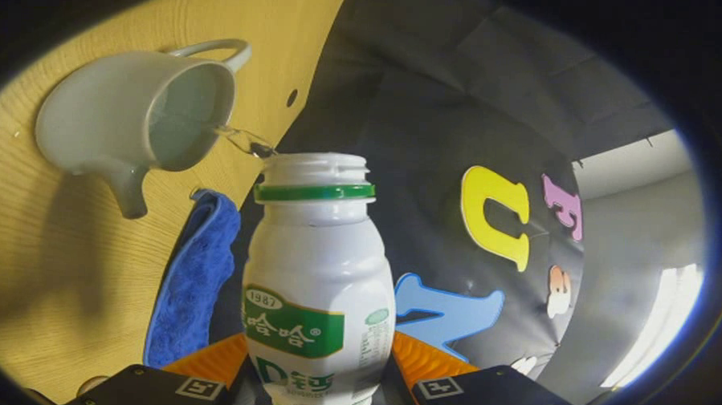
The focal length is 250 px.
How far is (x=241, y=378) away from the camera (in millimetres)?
63

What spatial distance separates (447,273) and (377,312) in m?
0.533

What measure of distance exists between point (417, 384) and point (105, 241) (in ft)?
0.639

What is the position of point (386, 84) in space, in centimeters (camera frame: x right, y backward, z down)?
(9.1, -55.8, -36.0)

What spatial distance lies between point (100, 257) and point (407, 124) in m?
0.614

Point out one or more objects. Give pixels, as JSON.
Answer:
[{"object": "white teapot", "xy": [135, 114]}, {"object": "wooden worktop", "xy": [30, 263]}, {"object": "water bottle", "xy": [316, 295]}]

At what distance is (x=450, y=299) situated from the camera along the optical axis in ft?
1.654

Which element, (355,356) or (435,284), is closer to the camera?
(355,356)

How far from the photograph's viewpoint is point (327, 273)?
7.1cm

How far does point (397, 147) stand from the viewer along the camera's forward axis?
55.5 cm

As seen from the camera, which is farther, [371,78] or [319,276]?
[371,78]

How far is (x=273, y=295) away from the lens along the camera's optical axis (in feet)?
0.224

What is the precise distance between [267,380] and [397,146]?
55.4 cm

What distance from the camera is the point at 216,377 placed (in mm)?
58

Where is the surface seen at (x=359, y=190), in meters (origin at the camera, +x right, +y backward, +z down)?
(0.000, -0.083, -0.005)

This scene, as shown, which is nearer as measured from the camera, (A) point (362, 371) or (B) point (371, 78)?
(A) point (362, 371)

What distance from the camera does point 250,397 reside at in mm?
67

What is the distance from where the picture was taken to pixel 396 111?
56.0 centimetres
